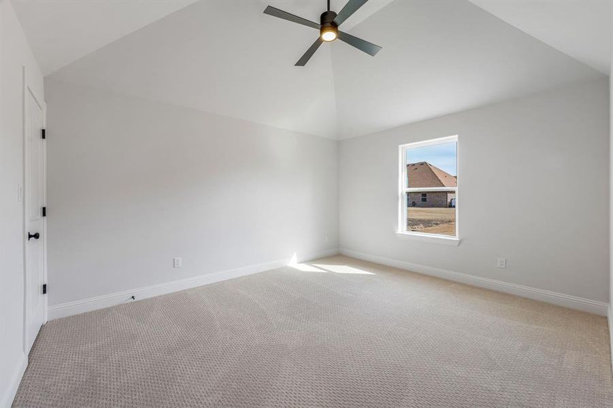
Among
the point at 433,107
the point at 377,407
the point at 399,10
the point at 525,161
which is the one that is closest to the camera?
the point at 377,407

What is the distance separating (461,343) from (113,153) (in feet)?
12.3

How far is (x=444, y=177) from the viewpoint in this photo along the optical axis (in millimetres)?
3807

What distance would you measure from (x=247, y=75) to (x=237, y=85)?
0.18 m

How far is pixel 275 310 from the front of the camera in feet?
8.93

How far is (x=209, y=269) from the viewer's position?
3.51m

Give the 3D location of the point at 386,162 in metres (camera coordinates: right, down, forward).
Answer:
(1.33, -0.68, 4.36)

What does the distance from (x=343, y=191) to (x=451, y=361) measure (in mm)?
3537

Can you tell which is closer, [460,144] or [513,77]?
[513,77]

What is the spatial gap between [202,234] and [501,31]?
12.6ft

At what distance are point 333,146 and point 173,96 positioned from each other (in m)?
2.91

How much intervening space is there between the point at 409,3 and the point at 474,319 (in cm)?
302

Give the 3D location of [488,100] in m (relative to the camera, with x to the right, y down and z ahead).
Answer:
(2.20, -1.25, 3.19)

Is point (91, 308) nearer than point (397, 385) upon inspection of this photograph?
No

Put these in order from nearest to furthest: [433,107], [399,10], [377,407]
[377,407] → [399,10] → [433,107]

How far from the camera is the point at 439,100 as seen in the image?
340cm

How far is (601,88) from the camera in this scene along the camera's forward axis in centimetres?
254

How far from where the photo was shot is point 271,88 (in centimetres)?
346

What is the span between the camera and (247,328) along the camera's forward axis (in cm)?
233

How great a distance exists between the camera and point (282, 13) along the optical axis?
6.63ft

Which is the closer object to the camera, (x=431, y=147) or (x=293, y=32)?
(x=293, y=32)

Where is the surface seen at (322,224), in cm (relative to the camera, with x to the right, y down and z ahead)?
(31, 39, 493)

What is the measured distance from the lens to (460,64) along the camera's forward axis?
284 centimetres
